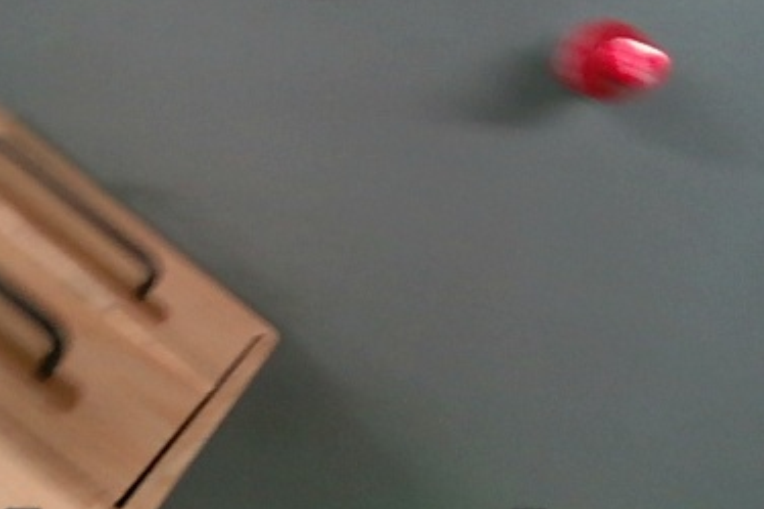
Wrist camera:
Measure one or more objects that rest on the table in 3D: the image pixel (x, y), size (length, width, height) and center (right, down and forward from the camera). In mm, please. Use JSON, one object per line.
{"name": "red ball", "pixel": [609, 60], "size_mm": [54, 53, 117], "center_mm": [155, -135, 568]}

